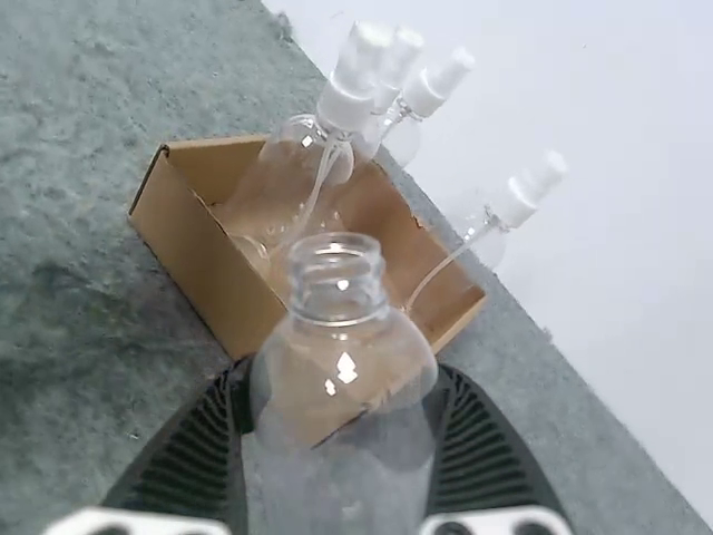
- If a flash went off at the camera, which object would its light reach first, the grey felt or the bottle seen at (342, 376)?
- the bottle
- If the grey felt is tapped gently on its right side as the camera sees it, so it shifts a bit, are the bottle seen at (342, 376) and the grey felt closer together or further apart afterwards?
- further apart
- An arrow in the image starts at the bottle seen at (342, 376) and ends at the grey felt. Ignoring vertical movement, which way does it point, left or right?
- left
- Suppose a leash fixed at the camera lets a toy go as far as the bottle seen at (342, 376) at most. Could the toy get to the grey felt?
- no
